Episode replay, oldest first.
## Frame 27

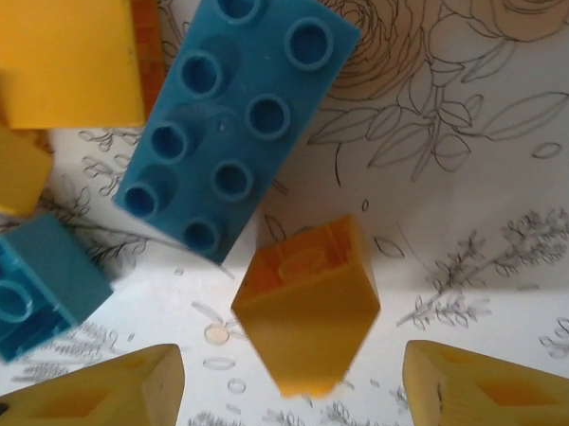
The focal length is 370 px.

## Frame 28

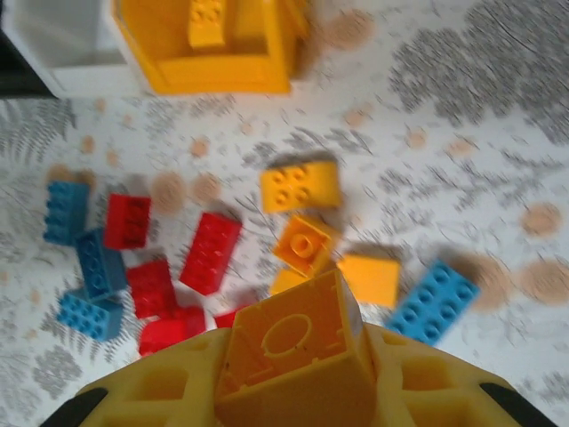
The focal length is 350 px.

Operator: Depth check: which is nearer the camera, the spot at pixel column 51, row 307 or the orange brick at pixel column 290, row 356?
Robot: orange brick at pixel column 290, row 356
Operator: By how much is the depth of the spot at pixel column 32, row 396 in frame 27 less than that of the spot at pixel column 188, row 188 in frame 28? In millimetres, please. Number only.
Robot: 246
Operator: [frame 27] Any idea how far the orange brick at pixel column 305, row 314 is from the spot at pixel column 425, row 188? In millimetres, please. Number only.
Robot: 49
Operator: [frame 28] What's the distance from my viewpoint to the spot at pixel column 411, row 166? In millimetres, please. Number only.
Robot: 245
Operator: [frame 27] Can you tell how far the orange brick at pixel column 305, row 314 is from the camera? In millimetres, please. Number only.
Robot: 81
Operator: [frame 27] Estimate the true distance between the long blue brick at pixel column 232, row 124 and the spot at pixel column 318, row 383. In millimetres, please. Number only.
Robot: 64
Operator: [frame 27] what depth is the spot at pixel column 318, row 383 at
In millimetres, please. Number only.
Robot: 88
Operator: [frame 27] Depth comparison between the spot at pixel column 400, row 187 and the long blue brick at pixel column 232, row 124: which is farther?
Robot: spot at pixel column 400, row 187
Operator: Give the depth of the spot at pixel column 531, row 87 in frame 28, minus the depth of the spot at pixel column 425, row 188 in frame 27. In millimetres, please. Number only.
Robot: 118
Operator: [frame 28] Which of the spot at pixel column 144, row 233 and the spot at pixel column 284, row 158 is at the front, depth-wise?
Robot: spot at pixel column 284, row 158
